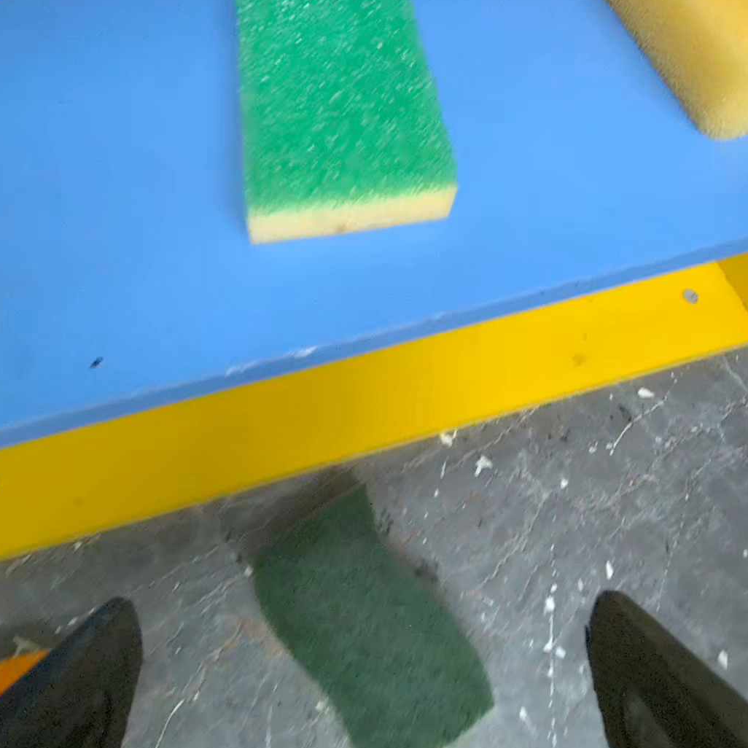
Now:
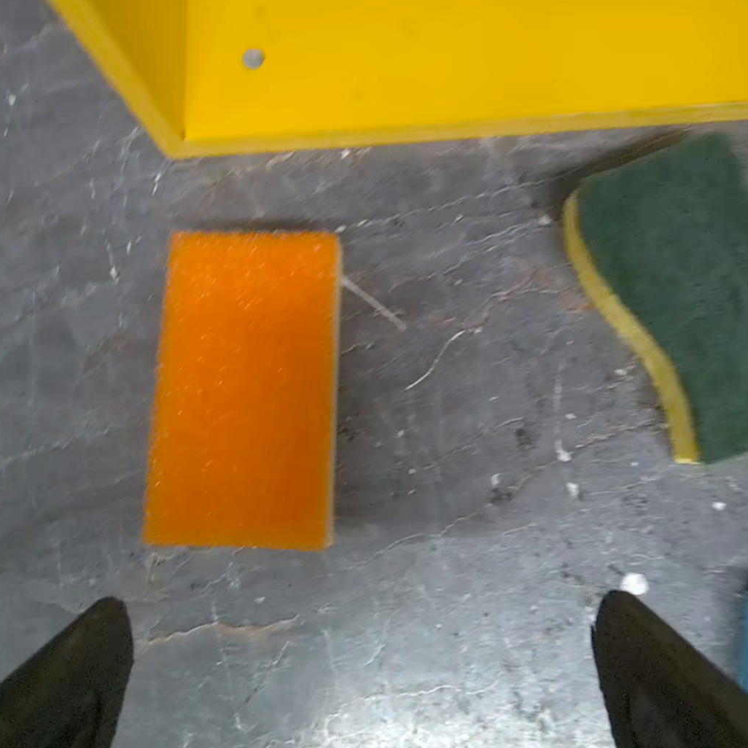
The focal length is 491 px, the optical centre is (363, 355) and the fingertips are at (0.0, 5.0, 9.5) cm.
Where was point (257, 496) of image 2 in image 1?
out of view
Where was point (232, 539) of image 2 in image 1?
out of view
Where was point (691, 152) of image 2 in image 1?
[335, 510]
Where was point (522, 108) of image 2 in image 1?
[216, 483]
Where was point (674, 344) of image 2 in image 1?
[334, 692]
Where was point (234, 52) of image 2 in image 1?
out of view
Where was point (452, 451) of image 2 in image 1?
out of view
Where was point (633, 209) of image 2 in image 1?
[295, 570]
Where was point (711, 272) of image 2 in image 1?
[355, 618]
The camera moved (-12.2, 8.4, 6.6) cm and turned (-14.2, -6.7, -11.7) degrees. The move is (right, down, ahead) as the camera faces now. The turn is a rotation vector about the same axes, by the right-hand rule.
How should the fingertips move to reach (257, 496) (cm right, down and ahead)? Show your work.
In image 1: out of view, so can't triangulate
Estimated depth ≈ 18.2 cm
Right of the camera ≈ -3.9 cm
Down from the camera ≈ 4.9 cm
From the fingertips = (right, down, depth) - fingertips = (-3.9, 4.9, 18.2) - (0.0, 5.0, 9.5) = (-3.9, -0.1, 8.7) cm
Between the fingers? no
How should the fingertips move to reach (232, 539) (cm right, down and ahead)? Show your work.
In image 1: out of view, so can't triangulate
Estimated depth ≈ 18.0 cm
Right of the camera ≈ -4.8 cm
Down from the camera ≈ 6.3 cm
From the fingertips = (right, down, depth) - fingertips = (-4.8, 6.3, 18.0) - (0.0, 5.0, 9.5) = (-4.8, 1.3, 8.5) cm
Between the fingers? no
